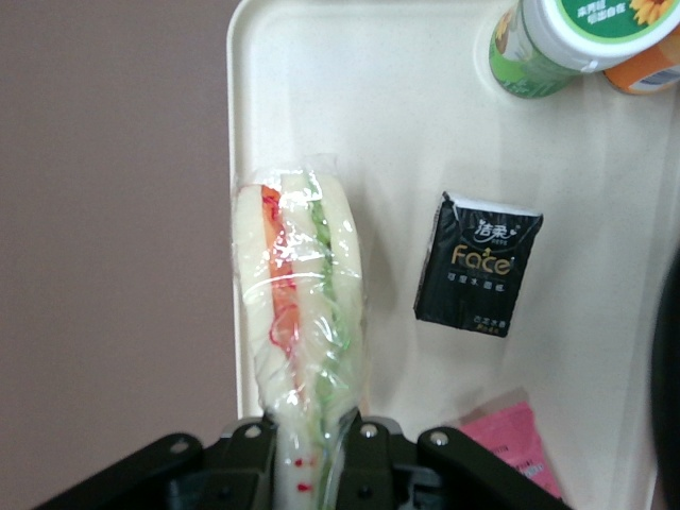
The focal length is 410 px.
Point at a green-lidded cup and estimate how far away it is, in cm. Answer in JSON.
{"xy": [554, 41], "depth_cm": 15.2}
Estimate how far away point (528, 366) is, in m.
0.26
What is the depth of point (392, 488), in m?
0.08
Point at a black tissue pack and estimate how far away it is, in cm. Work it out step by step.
Position in the image: (476, 278)
Endpoints: (462, 329), (492, 204)
Apparent size = sqrt((492 - 462)**2 + (329 - 204)**2) = 129 px
Physical size ~ 7.0 cm
Depth = focal length * physical size / apparent size = 410 * 7.0 / 129 = 22.2 cm
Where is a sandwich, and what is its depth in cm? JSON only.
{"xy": [301, 320], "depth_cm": 13.9}
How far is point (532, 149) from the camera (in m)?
0.23
